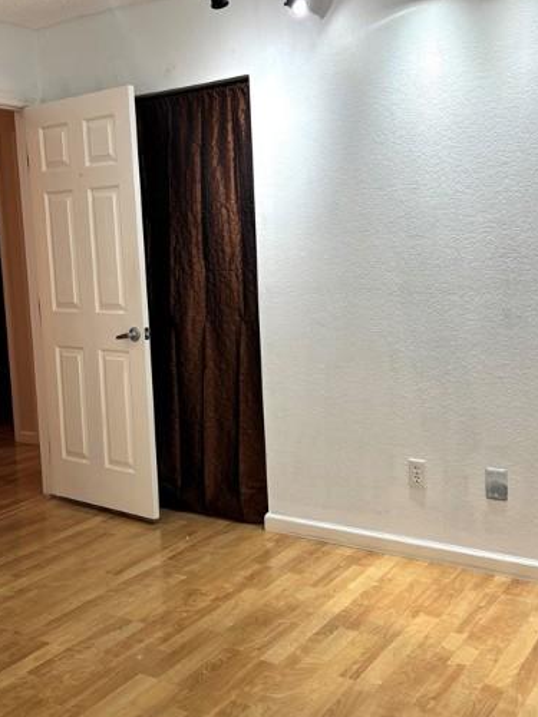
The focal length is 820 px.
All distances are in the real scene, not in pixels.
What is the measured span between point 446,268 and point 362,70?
910 mm

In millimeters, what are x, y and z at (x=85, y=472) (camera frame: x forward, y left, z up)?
(4324, 978, -606)

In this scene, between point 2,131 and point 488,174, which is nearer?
point 488,174

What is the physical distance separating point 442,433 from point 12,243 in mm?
3484

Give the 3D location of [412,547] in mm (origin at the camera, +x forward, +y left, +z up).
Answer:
(3582, -612, -807)

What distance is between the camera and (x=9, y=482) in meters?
4.88

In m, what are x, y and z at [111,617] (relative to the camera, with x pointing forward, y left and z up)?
(3.11, 0.60, -0.98)

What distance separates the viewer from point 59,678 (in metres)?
2.68

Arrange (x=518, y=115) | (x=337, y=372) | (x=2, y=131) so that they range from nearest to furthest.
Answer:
1. (x=518, y=115)
2. (x=337, y=372)
3. (x=2, y=131)

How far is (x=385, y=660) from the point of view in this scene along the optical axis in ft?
9.09

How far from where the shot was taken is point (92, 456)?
4.27 metres

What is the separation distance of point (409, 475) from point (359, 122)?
4.99ft

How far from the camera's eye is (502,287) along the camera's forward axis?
3231mm

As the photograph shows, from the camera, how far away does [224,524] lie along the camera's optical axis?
409 centimetres

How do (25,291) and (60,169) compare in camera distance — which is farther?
(25,291)

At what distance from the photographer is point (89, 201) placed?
4043 mm

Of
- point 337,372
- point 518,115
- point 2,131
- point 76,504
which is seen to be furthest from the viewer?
point 2,131

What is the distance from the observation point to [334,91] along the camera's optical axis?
3.49 meters

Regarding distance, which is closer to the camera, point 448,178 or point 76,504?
point 448,178

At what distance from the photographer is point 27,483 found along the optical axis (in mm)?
4850

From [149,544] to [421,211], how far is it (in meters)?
1.94

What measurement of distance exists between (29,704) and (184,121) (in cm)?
268

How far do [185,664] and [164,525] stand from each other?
136cm
